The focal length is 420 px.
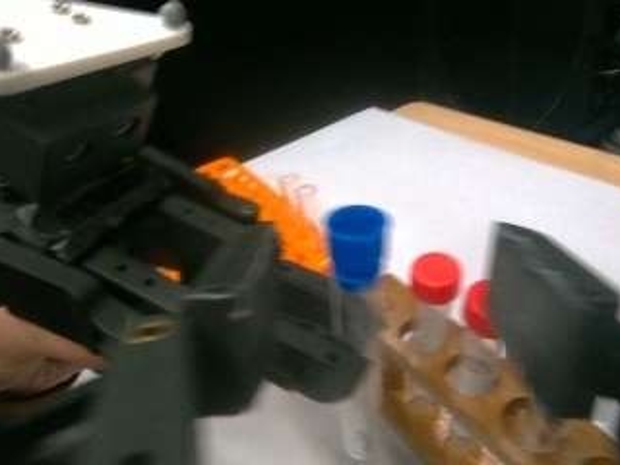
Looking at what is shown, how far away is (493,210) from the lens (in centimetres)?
40.3

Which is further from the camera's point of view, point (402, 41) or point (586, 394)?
point (402, 41)

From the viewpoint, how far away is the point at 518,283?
0.274ft

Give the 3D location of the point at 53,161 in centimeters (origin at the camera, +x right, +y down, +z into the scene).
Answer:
(-7.4, -2.1, 12.8)

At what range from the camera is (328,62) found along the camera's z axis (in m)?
1.308

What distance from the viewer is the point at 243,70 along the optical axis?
43.66 inches

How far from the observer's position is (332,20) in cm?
127.2

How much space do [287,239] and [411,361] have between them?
7.10 inches

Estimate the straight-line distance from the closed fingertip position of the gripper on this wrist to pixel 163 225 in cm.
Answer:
8.8

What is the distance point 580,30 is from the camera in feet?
4.063

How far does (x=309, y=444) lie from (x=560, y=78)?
5.015ft

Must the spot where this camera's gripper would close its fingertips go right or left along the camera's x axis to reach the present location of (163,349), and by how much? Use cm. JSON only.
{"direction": "left", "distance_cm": 3.9}

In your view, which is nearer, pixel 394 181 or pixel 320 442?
pixel 320 442

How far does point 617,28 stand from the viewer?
154.2 cm

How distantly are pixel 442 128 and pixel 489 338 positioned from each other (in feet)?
1.705

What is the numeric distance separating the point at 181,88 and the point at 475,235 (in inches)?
33.51

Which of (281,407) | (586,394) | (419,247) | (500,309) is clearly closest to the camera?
(586,394)

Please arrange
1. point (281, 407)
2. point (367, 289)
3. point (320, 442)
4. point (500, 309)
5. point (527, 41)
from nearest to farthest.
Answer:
point (500, 309) < point (367, 289) < point (320, 442) < point (281, 407) < point (527, 41)

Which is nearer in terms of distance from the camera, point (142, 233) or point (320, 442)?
point (142, 233)

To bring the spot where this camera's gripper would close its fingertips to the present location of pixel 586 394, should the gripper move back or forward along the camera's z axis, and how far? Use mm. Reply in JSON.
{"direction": "back", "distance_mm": 41}

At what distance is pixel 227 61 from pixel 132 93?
1.023 m

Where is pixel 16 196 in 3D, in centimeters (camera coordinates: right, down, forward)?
(-9.2, -1.1, 13.9)

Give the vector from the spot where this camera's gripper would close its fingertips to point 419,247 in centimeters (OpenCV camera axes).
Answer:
(8.4, 0.7, 27.0)

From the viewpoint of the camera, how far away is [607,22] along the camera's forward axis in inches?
54.20

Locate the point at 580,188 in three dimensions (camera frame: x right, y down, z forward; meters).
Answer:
(0.273, -0.044, 0.403)

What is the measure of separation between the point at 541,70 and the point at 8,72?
163.3 cm

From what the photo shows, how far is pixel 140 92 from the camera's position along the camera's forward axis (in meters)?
0.139
